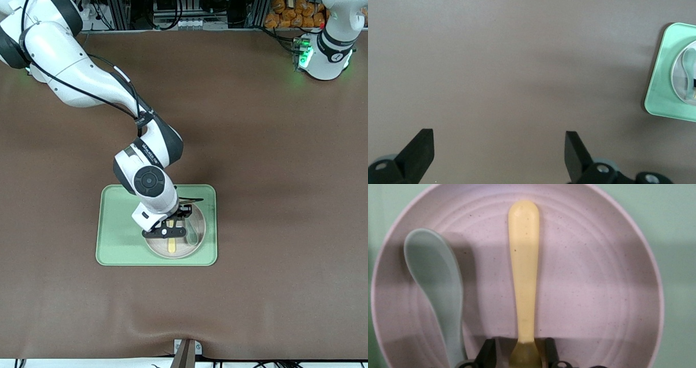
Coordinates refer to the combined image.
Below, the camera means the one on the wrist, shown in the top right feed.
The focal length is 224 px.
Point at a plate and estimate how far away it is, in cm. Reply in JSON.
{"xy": [680, 69], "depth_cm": 61.2}
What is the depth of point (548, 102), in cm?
63.0
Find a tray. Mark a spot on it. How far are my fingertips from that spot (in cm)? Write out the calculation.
Where the fingertips would meet: pixel (499, 143), depth: about 16.4 cm
Tray: pixel (661, 85), depth: about 62.3 cm
Ahead = object depth - fingertip depth = 62.3 - 16.4 = 45.9 cm
Right of the fingertips: about 42.8 cm
Down from the fingertips: about 1.3 cm
Total distance = sqrt(ahead^2 + right^2 + down^2) = sqrt(45.9^2 + 42.8^2 + 1.3^2) = 62.8 cm
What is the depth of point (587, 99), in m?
0.63
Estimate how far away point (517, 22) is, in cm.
59.9
